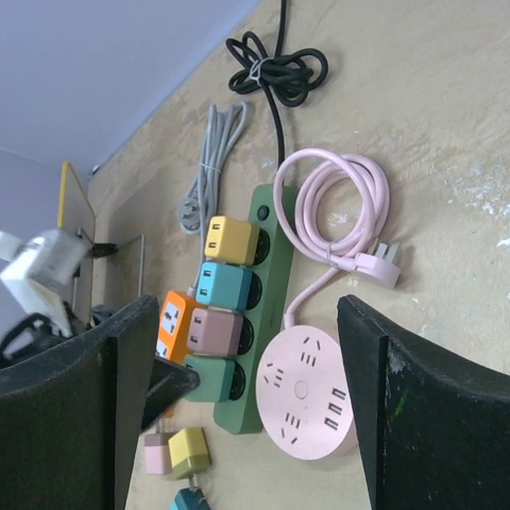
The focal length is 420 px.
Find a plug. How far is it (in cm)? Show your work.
Position in the image: (231, 238)
Opposite edges: (208, 236), (256, 245)
Apparent size = sqrt((256 - 208)^2 + (245 - 236)^2) = 49 px
Real size ≈ 4.8 cm
Distance from the camera = focal length * real size / apparent size = 420 * 4.8 / 49 = 41.1 cm
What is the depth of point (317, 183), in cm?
39.2
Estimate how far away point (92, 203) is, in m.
0.873
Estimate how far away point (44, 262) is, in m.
0.284
